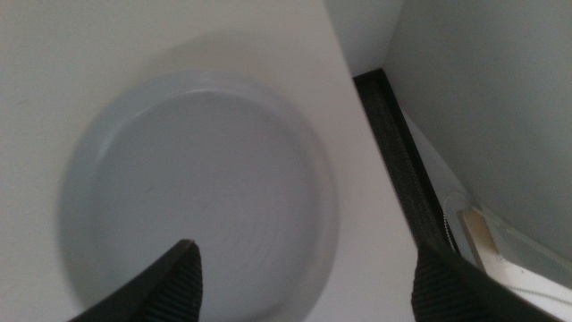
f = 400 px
**Question:** Which way, and how far, should the hand shift sideways to be centered on the grey bowl at (x=197, y=187)?
**Answer:** The left-right offset of the grey bowl at (x=197, y=187) with respect to the end effector is 2.7 inches left.

**Question:** How far forward of the tool tip is the grey bowl at (x=197, y=187), along the tool axis?
**Answer:** Measured along the approach axis, the fingertips are short of the grey bowl at (x=197, y=187) by 6.0 inches.

